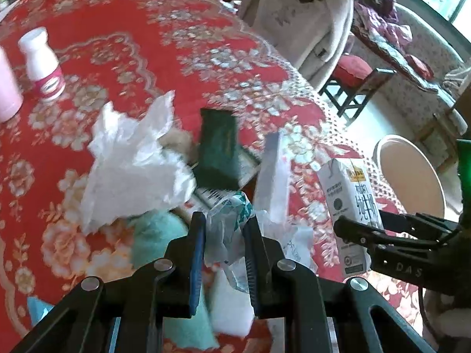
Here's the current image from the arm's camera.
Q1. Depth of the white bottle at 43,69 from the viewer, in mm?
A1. 245 mm

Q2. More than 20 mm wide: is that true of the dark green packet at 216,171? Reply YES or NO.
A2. YES

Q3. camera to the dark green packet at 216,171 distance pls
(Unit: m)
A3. 0.217 m

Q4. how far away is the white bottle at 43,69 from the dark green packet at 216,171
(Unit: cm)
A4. 28.0 cm

